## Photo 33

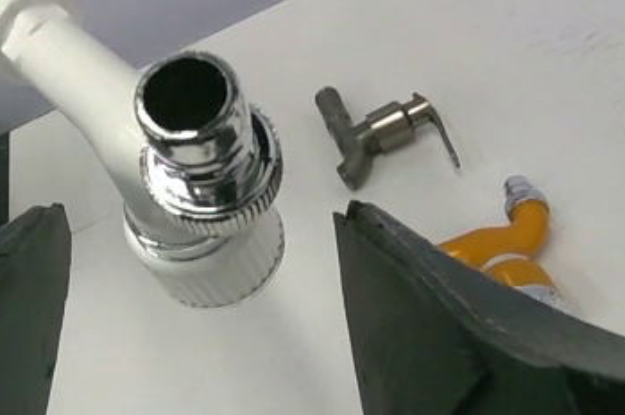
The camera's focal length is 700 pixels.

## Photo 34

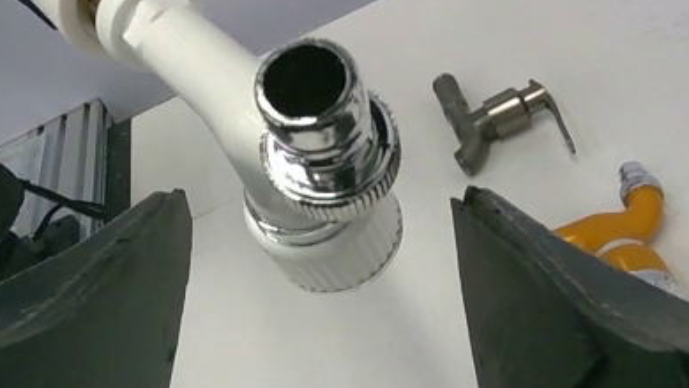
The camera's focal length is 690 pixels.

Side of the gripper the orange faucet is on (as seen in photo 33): right
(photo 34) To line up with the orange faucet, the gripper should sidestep right.
